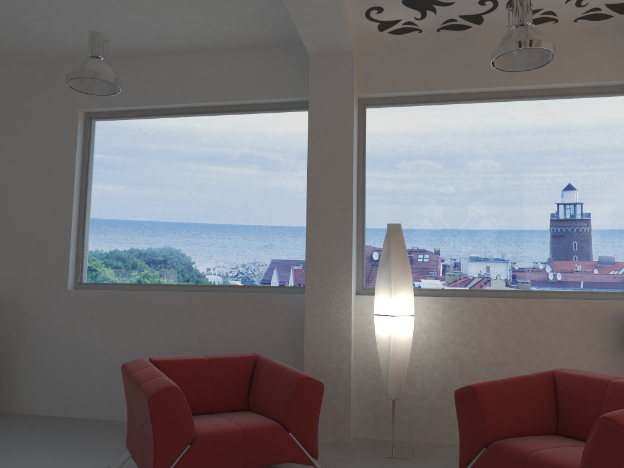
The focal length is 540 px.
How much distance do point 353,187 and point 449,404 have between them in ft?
6.46

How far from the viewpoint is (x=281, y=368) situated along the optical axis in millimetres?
3799

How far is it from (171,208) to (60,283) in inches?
51.8

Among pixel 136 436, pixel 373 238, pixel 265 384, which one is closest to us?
pixel 136 436

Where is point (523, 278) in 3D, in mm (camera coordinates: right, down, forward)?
(1789, 378, 4565)

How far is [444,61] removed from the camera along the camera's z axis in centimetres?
476

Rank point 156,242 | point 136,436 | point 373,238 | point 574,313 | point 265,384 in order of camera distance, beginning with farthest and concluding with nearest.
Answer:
point 156,242 → point 373,238 → point 574,313 → point 265,384 → point 136,436

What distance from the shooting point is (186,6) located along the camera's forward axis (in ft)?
14.3

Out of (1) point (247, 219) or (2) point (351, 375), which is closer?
(2) point (351, 375)

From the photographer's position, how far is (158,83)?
529 centimetres

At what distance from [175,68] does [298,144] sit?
4.72ft

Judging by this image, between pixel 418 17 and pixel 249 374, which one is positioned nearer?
pixel 249 374

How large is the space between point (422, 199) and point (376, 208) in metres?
0.42

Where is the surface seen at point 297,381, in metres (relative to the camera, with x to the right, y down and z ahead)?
(-0.10, 0.97, 3.54)

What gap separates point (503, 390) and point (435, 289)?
4.64 ft

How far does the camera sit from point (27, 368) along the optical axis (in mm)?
5251

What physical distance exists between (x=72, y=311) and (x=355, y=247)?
2811mm

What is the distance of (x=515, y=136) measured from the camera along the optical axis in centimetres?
470

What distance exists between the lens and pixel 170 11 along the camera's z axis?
4457mm

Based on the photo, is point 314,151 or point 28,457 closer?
point 28,457

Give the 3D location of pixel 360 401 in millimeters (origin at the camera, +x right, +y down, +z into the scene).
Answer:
(413, 1430, 4601)

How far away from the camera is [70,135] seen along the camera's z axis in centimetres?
542

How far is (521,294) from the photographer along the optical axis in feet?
14.9
